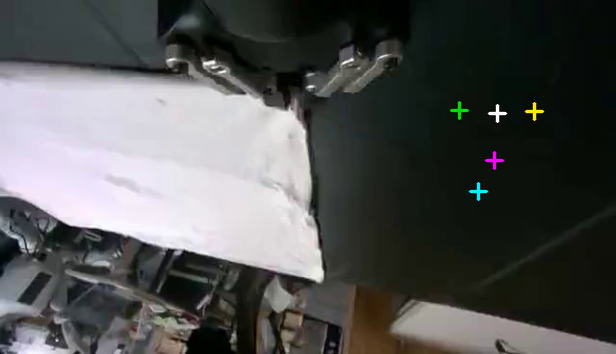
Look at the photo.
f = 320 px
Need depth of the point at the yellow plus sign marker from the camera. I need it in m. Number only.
0.198
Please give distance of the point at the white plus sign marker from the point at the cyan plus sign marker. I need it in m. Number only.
0.088
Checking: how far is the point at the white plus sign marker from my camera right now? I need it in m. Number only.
0.206
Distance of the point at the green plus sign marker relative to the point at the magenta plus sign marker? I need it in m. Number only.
0.058
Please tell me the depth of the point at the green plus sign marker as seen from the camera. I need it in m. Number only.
0.211
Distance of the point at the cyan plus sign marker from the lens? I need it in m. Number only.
0.271
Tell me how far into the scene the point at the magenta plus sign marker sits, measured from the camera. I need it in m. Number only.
0.238
